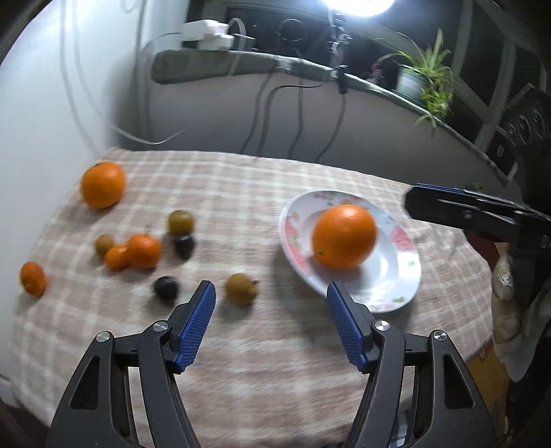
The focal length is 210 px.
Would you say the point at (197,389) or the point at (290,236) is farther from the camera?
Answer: point at (290,236)
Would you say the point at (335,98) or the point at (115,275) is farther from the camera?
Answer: point at (335,98)
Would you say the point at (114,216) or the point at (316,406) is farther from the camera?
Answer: point at (114,216)
